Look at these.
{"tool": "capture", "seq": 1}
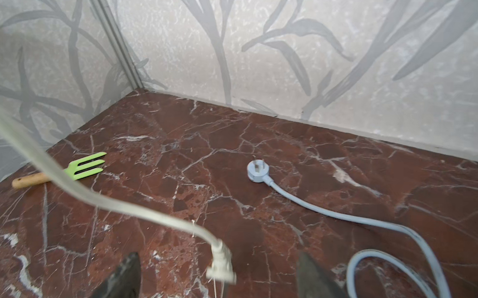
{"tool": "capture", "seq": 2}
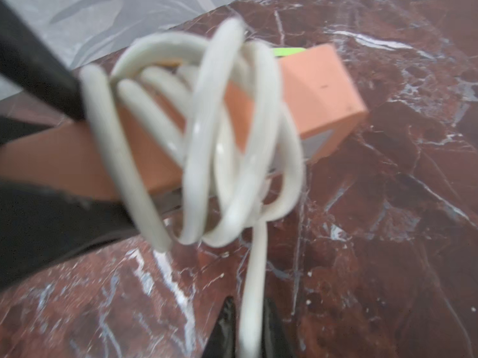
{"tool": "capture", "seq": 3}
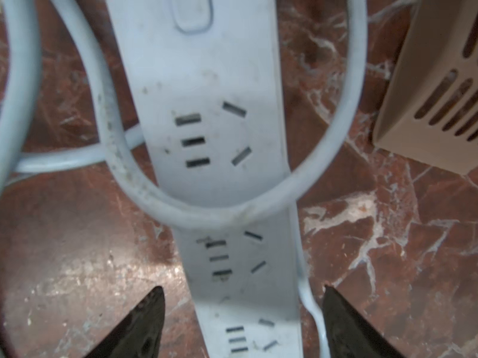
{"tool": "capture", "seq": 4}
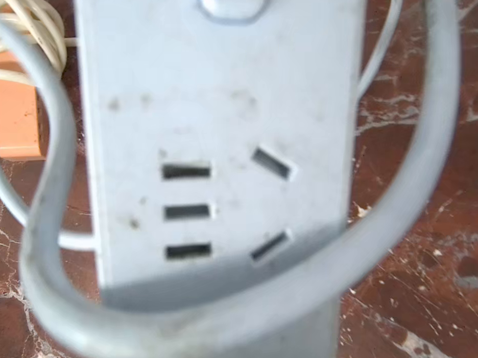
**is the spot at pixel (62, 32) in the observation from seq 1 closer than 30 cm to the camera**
no

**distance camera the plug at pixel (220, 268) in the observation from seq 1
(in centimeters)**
27.5

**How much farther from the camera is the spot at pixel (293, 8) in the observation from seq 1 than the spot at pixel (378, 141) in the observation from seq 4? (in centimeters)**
11.0

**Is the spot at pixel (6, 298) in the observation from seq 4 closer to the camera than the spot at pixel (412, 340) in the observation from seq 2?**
no

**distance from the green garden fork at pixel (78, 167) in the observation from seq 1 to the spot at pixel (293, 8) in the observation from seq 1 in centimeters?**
53.6

